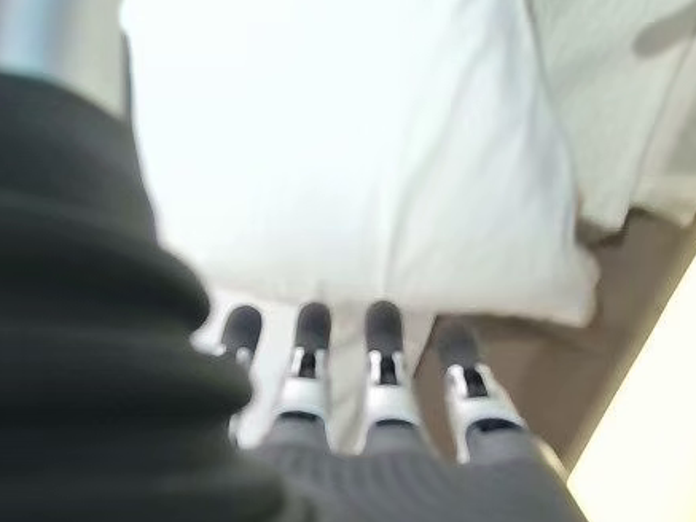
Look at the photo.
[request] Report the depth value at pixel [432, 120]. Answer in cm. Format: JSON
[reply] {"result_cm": 37.7}
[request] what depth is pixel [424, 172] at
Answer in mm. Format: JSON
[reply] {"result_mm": 377}
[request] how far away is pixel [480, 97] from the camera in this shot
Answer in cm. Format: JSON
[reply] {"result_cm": 37.2}
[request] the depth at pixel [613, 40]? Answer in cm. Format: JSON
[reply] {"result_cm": 41.9}
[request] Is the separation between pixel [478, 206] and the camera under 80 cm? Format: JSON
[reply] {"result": true}
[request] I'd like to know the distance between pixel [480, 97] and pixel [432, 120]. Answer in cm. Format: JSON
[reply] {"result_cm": 3.6}
